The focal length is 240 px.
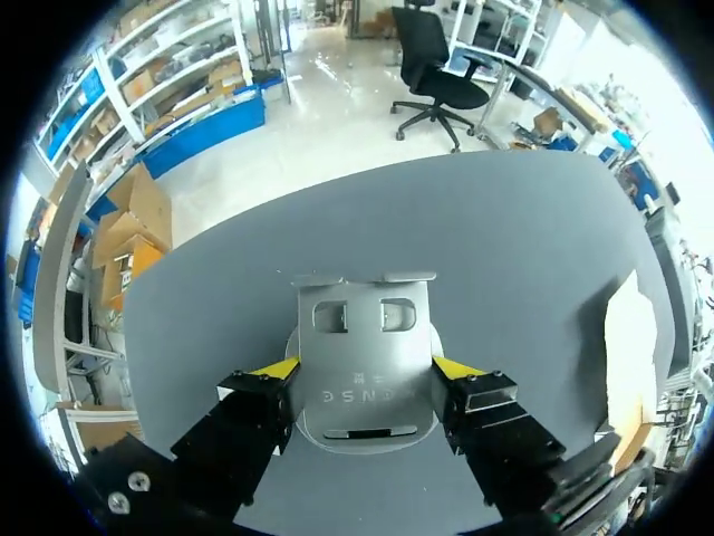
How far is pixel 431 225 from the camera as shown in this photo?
0.787ft

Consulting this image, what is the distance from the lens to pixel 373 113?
1.504 m

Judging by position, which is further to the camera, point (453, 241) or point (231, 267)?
point (453, 241)

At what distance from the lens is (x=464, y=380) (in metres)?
0.078

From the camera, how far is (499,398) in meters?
0.064

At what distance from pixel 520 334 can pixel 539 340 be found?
3.0 cm

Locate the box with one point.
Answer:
[630,336]

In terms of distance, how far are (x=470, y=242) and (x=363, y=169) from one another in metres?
1.190

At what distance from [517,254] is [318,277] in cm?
23.6

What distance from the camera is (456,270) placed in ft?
0.727

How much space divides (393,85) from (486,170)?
7.511ft

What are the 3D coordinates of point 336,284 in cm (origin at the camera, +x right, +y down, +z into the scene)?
(-1.4, 0.4, 10.7)

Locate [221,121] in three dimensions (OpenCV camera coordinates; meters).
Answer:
(-1.081, -1.149, 1.201)

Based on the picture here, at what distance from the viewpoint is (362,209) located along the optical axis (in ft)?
0.796

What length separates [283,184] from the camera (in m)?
1.196

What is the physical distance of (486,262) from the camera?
227mm

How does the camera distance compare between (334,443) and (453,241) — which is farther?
(453,241)

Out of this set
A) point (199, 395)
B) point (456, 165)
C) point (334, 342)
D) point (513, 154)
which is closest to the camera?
point (334, 342)

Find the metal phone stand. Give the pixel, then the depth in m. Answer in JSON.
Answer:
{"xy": [363, 374], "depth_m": 0.098}
